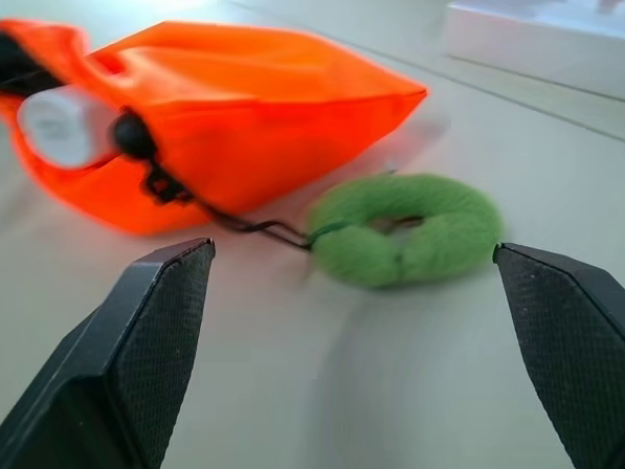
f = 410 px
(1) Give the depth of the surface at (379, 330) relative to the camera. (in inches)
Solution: 5.6 in.
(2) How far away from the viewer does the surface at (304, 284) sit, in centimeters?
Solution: Roughly 15.8 cm from the viewpoint.
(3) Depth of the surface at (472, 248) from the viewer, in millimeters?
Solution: 157 mm.
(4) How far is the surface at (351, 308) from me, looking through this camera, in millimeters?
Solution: The depth is 150 mm.
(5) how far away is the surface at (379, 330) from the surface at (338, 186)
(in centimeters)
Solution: Roughly 6.6 cm.
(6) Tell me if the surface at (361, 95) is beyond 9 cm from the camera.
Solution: Yes
